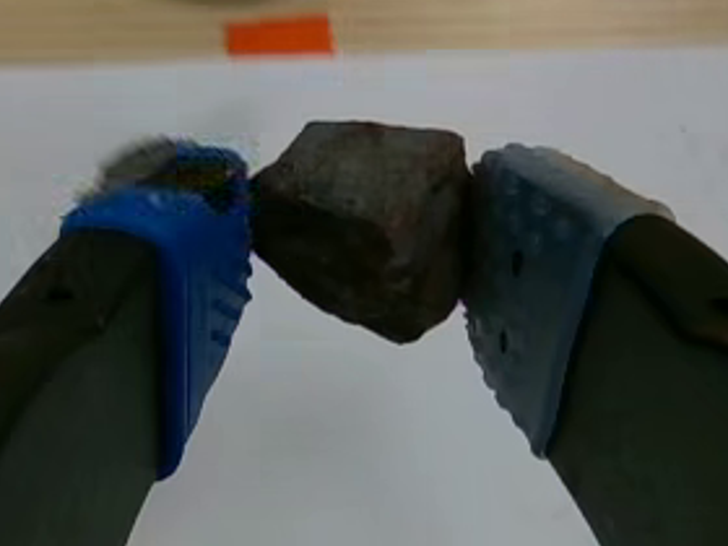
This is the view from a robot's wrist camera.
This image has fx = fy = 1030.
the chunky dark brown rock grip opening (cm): 2.7
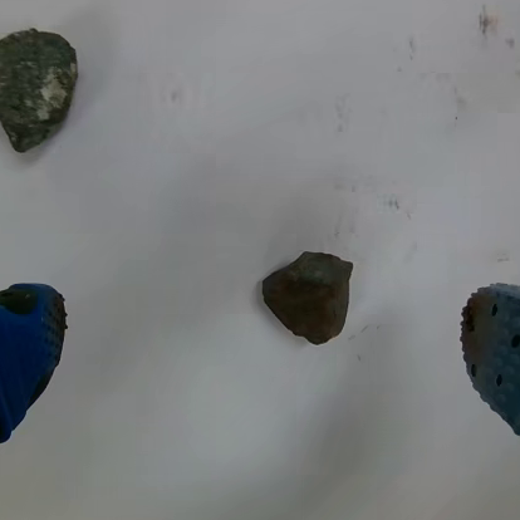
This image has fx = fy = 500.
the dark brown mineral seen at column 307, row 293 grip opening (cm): 2.4
